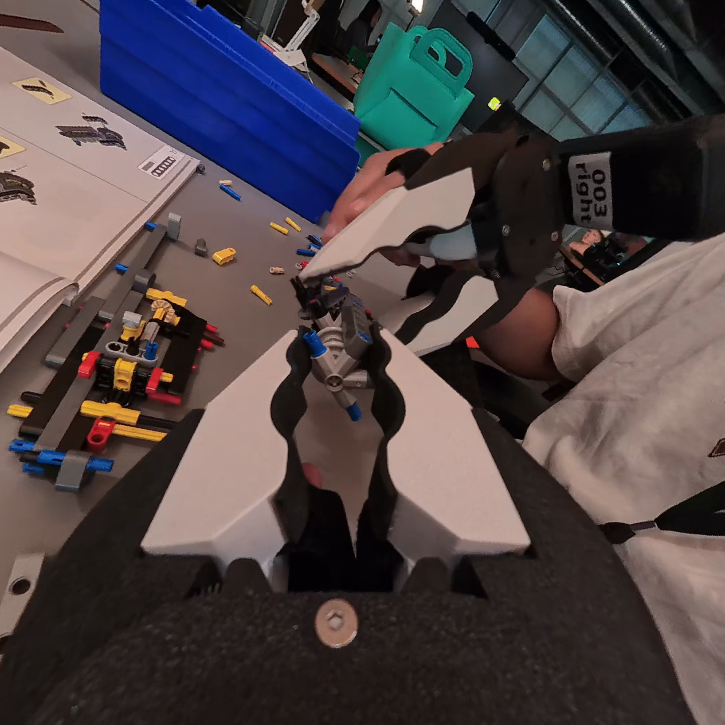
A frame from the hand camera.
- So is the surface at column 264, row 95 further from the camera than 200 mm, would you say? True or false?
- True
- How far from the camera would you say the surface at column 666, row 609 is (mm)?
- ~235 mm
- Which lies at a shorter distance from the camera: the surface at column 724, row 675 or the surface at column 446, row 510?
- The surface at column 446, row 510
